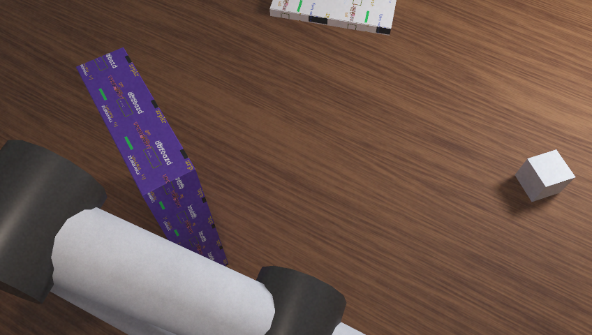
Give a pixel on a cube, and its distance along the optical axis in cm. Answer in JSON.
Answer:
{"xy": [544, 175], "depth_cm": 73.4}

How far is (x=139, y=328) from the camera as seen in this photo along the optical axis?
46.1 cm

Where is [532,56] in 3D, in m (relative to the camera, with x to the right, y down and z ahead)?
(0.427, -0.201, 0.913)

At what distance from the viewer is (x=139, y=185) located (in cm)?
47.0

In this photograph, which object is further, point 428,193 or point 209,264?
point 428,193

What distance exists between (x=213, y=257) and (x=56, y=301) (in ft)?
0.75

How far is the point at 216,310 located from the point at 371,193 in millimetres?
436

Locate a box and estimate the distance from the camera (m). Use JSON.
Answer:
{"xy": [152, 153], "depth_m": 0.487}

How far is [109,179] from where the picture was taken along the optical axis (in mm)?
786

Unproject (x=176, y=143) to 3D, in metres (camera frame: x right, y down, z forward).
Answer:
(-0.116, -0.024, 0.493)

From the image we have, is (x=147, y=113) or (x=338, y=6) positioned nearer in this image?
(x=147, y=113)

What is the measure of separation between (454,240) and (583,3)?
0.59 m

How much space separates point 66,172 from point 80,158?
0.49 m

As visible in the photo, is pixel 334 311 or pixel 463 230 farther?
pixel 463 230

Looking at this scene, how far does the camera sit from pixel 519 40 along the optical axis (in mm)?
931

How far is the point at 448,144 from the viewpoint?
2.688 feet

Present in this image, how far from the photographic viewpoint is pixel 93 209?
376mm

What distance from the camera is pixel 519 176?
781 millimetres

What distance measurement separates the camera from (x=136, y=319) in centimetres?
45.0
